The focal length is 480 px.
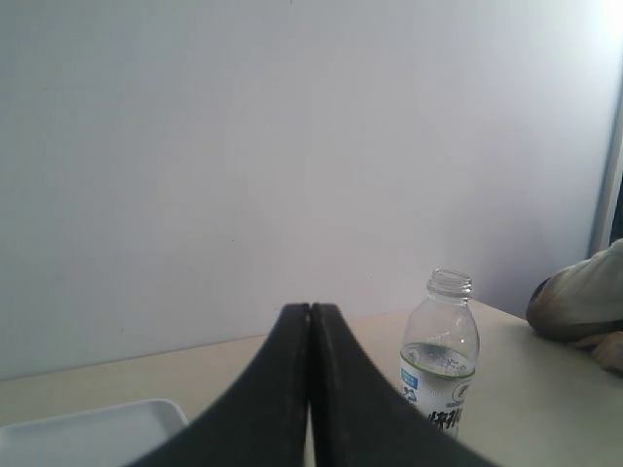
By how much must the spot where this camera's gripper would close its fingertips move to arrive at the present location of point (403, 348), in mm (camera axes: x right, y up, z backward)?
(84, -94, -322)

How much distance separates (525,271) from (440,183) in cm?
40.2

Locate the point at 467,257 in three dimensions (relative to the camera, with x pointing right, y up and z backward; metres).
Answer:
(0.334, -0.096, -1.018)

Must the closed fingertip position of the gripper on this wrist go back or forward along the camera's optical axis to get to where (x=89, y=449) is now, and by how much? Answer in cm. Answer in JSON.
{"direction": "forward", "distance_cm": 36.9}

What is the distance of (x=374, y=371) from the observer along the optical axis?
8.7 centimetres

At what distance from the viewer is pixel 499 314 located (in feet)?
3.307

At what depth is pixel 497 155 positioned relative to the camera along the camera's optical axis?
0.979 metres

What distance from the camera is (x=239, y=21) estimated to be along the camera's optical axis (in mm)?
636

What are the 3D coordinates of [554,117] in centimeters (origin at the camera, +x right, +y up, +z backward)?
(52.6, 20.4, -104.1)

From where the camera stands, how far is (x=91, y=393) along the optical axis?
0.584 meters

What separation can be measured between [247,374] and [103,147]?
0.564m

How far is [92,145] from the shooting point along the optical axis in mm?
576

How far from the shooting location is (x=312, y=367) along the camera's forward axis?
3.96 inches

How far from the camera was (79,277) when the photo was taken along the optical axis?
1.987 ft

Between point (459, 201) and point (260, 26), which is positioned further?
point (459, 201)

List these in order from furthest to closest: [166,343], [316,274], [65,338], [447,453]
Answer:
1. [316,274]
2. [166,343]
3. [65,338]
4. [447,453]

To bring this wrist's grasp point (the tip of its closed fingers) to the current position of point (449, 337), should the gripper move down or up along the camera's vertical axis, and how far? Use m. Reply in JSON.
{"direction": "down", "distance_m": 0.077}

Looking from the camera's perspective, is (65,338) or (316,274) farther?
(316,274)

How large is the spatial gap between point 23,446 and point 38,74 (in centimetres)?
38.7

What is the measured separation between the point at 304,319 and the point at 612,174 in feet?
4.423

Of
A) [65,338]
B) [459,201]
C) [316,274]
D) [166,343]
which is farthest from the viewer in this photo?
[459,201]

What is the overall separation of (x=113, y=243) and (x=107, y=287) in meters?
0.060

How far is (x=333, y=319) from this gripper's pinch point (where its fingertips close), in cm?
1.5

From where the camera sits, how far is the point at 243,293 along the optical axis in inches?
29.42

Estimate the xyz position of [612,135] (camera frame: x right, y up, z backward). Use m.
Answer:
(0.751, 0.189, -1.201)

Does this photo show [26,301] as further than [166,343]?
No

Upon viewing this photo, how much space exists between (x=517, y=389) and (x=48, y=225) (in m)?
0.672
